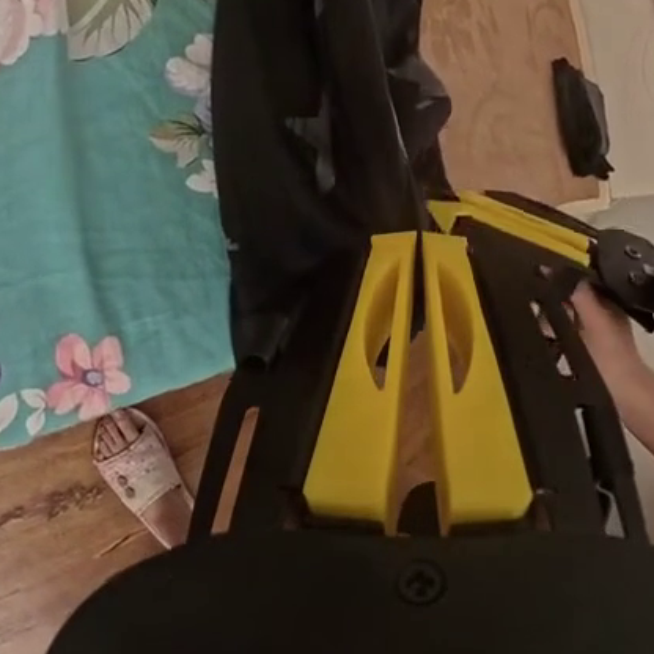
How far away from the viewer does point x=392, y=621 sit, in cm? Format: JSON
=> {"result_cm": 5}
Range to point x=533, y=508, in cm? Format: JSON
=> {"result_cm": 6}
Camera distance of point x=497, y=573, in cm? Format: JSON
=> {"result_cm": 5}
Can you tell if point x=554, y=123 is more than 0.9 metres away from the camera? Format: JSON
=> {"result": false}
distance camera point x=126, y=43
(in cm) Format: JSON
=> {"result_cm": 16}
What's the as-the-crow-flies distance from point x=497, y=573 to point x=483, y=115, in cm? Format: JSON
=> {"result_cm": 49}
